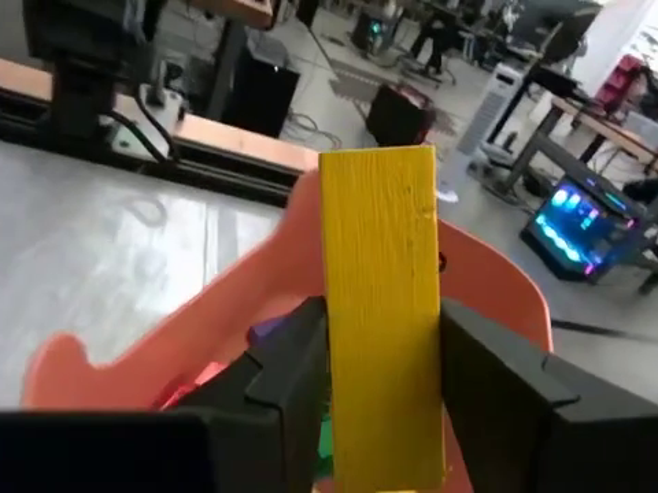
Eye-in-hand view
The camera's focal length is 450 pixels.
- For this image, determine the depth of pixel [544, 340].
- 256mm
- So how far away from us is the long yellow block at [380, 308] in this picture?
- 96mm
- Estimate how far from the lens pixel [187, 137] is.
- 538mm
- depth of pixel [251, 167]
- 550mm
